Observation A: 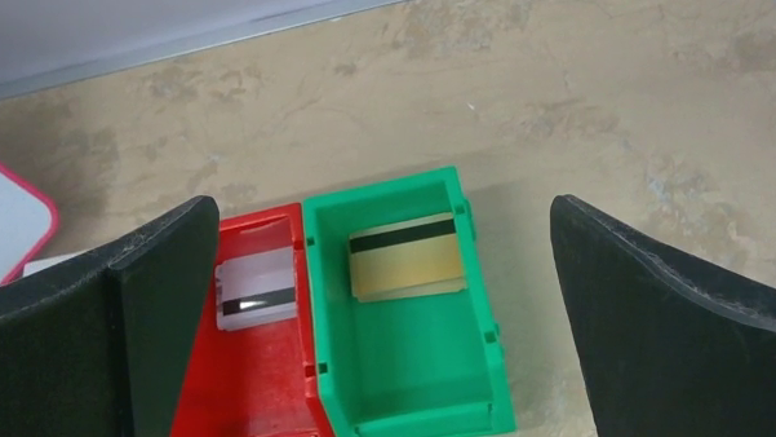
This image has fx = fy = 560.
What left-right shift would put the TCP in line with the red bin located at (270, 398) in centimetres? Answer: Estimate: 9.2 cm left.
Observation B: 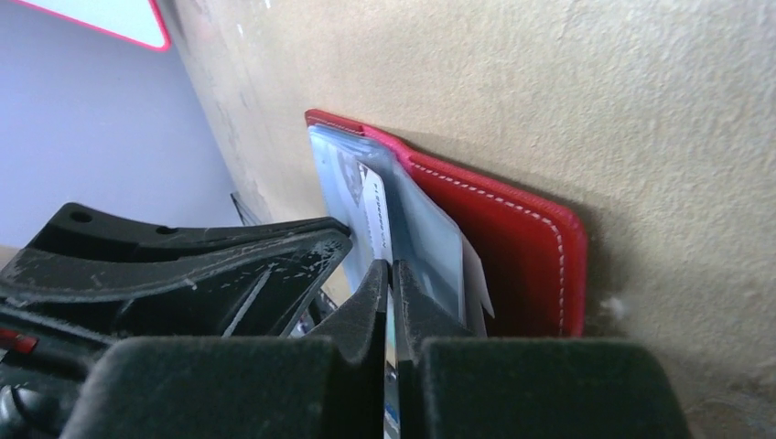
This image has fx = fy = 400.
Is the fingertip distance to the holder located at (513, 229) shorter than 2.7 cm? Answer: No
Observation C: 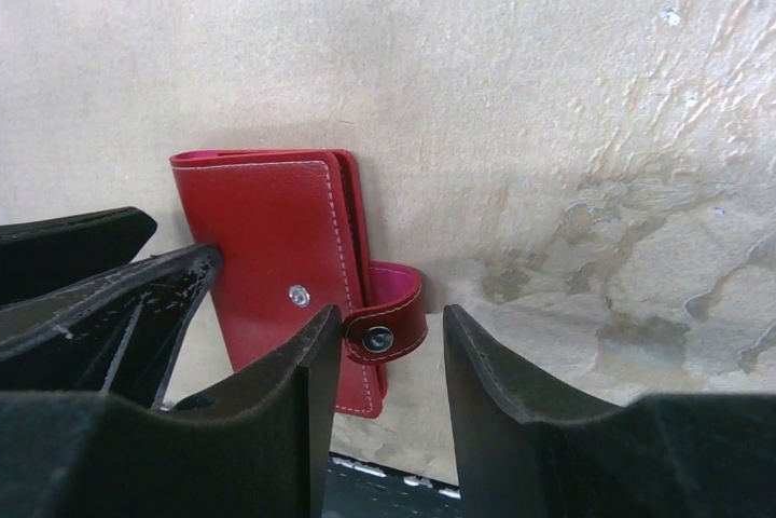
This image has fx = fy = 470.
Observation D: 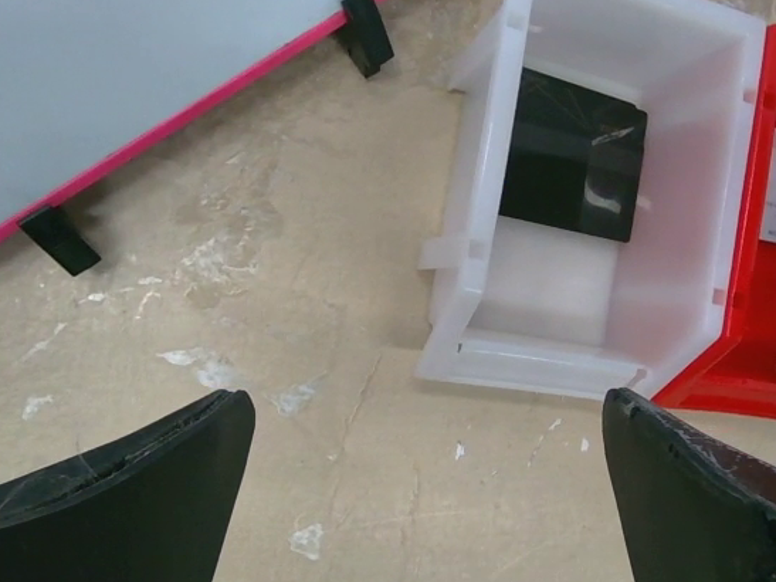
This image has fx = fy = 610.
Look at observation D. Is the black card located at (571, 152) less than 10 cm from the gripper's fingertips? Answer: No
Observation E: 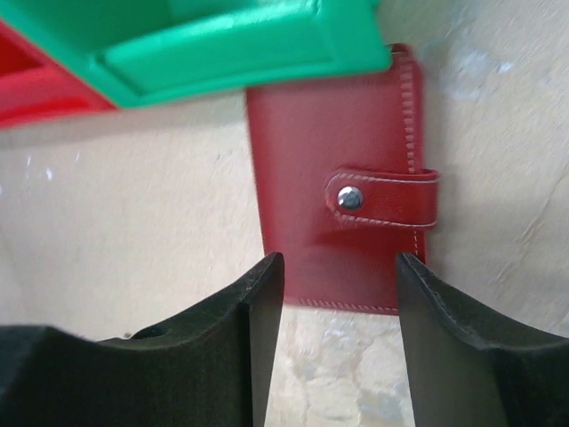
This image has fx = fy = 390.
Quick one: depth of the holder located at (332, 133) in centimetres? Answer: 15.1 cm.
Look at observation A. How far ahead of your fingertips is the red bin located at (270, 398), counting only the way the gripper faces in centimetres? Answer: Approximately 4.1 cm.
